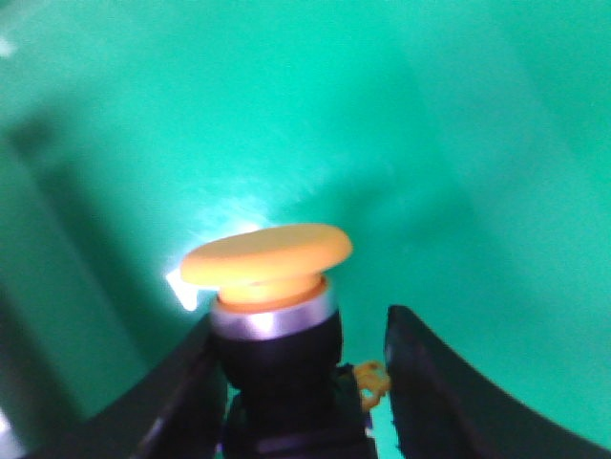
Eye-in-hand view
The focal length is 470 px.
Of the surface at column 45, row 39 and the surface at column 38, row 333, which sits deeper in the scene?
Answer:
the surface at column 45, row 39
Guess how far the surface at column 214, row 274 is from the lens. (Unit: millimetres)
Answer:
99 mm
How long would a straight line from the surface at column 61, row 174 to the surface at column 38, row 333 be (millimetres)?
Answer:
62 mm
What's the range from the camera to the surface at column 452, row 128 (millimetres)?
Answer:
177 mm
